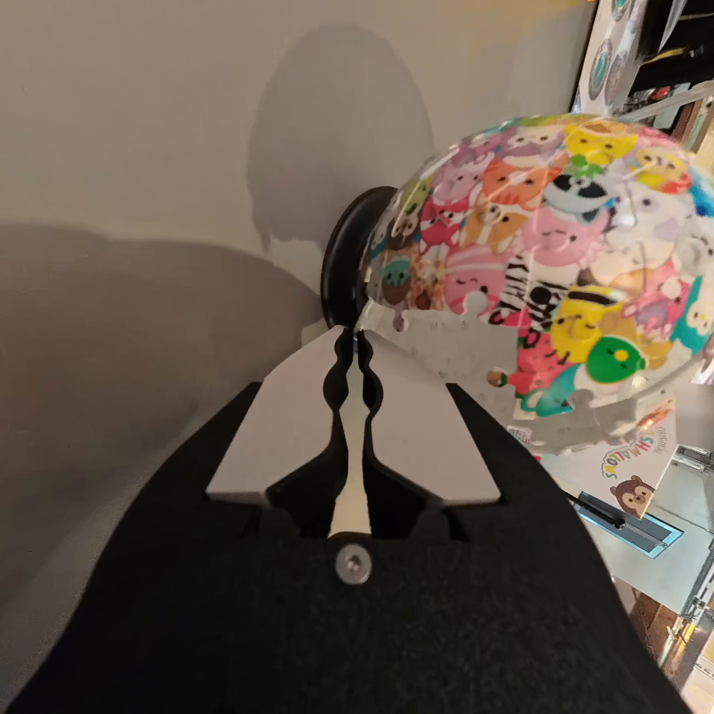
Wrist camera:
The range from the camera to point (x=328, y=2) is 4 in.
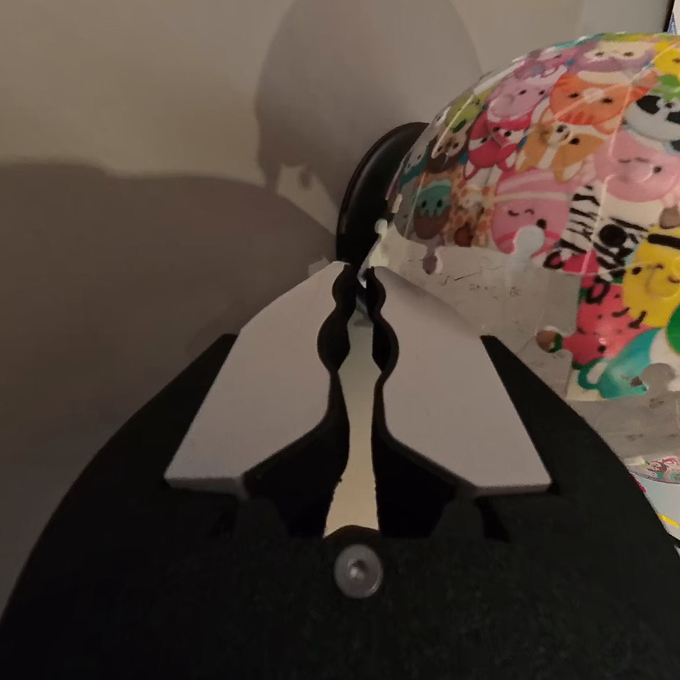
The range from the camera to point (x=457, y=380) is 3 in.
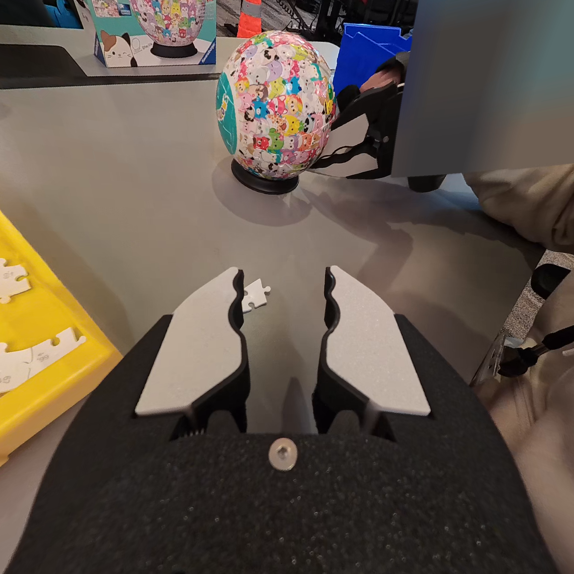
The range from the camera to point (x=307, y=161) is 10 in.
